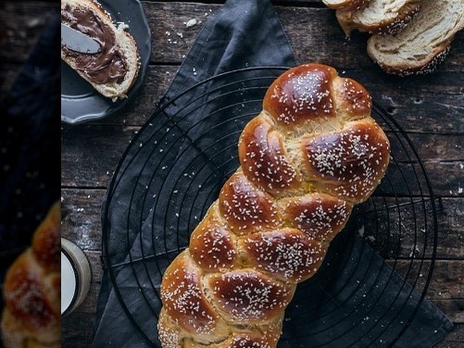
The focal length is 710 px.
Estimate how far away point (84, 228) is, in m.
0.68
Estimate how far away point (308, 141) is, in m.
0.62
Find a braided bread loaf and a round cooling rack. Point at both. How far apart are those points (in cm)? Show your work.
Braided bread loaf: pixel (271, 222), depth ≈ 62.3 cm
Round cooling rack: pixel (319, 304), depth ≈ 67.6 cm
Offset across the image ≈ 9.2 cm
Depth offset = 67.6 − 62.3 = 5.3 cm
Straight-line distance = √(offset across the image² + depth offset²) = √(9.2² + 5.3²) = 10.6 cm
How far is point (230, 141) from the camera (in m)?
0.68
